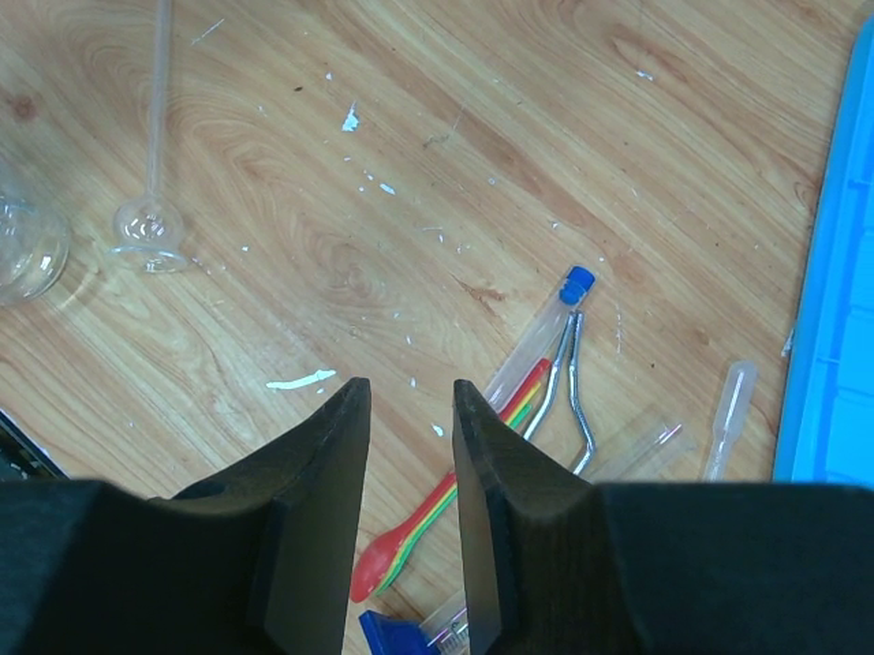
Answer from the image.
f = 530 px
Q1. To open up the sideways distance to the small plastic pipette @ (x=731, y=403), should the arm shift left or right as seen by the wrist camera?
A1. left

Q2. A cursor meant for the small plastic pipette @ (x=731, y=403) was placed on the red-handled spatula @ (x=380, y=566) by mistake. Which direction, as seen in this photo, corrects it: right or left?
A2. right

